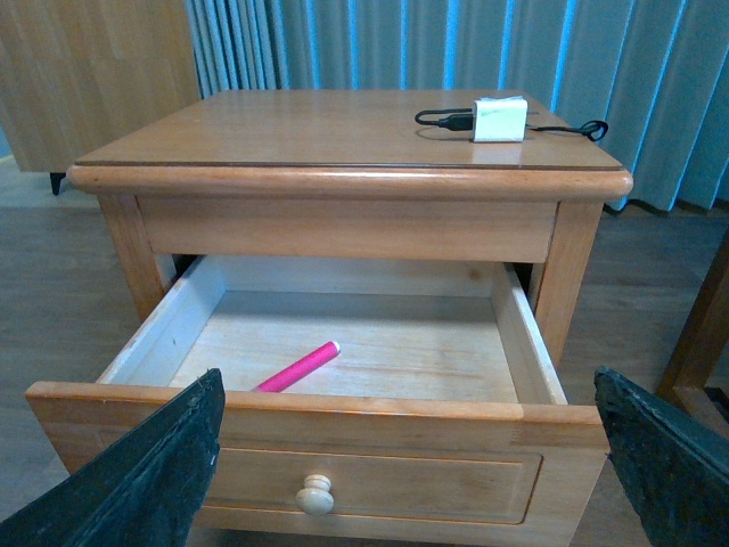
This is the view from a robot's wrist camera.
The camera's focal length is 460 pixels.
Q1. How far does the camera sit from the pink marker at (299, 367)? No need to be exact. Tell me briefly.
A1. That's 439 mm.

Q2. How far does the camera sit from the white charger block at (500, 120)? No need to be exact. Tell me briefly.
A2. That's 425 mm.

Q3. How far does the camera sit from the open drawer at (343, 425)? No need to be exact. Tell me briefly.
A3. That's 274 mm.

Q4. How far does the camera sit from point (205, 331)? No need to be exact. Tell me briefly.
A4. That's 502 mm.

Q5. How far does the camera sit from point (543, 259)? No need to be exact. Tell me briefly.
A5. That's 408 mm.

